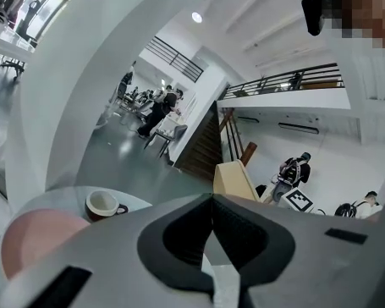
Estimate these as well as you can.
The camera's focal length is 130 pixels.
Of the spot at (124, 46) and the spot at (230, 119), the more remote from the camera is the spot at (230, 119).
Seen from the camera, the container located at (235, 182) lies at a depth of 0.7 ft.
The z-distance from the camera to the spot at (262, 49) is 12.9 ft.
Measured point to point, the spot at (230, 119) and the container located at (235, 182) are 14.4 ft apart.
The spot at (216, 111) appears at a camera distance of 16.7 ft.
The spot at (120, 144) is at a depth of 6.9 ft.
